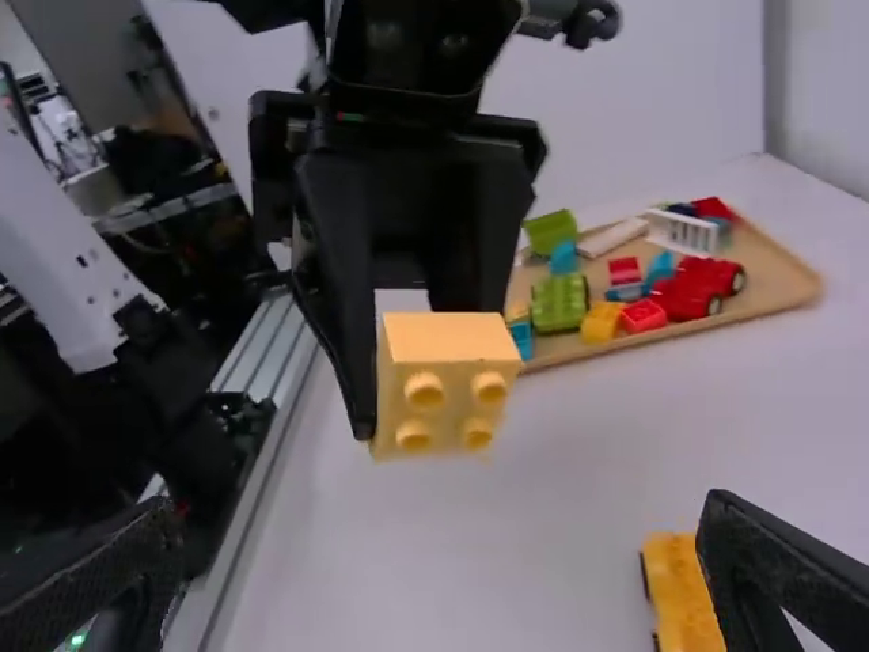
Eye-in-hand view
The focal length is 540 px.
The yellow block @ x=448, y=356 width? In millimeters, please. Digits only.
32
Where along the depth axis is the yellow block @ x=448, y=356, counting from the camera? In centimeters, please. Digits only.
12
